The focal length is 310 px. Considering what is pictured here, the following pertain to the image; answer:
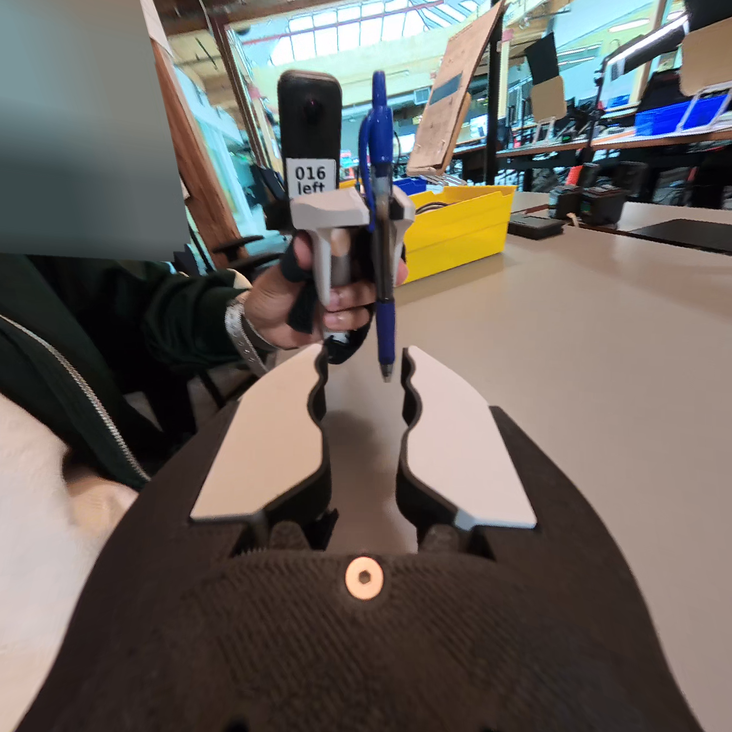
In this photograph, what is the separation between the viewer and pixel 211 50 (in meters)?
4.854

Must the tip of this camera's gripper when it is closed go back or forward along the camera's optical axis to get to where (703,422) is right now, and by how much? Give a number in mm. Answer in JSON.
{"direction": "forward", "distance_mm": 60}

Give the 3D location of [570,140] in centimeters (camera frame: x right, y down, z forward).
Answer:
(137.3, -151.3, 205.7)

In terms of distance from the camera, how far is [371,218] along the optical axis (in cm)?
14.2

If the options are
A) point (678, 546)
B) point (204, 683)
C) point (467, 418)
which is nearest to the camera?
point (204, 683)

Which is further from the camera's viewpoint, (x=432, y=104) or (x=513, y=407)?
(x=432, y=104)

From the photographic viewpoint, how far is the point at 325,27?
4983 millimetres

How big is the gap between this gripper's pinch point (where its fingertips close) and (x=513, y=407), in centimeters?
16.4

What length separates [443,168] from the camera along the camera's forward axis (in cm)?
105.7

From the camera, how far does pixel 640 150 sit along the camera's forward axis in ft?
5.491

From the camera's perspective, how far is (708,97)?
4.585ft

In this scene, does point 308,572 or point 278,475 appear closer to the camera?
point 308,572

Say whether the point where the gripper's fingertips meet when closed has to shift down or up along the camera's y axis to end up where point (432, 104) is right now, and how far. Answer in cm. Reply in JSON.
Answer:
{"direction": "up", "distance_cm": 98.5}

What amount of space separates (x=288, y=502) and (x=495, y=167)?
1812 millimetres

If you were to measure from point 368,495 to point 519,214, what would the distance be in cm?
71.2

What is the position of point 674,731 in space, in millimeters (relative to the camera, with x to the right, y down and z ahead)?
(40, 47, 40)

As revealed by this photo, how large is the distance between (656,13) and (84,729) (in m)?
8.651

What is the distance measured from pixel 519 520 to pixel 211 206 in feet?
6.441

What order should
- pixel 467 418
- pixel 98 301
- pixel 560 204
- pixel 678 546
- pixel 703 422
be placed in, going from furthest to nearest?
pixel 560 204 → pixel 98 301 → pixel 703 422 → pixel 678 546 → pixel 467 418

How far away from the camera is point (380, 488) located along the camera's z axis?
0.696ft

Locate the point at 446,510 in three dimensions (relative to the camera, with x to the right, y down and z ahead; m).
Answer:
(0.017, 0.031, 0.066)

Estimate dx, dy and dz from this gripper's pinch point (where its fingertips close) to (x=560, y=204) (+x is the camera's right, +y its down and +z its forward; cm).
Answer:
(39.8, -32.4, 48.4)

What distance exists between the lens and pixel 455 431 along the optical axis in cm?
8.5

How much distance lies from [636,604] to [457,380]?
67 millimetres

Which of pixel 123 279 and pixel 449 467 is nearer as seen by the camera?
pixel 449 467

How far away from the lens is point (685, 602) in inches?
5.36

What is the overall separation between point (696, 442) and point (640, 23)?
8.306m
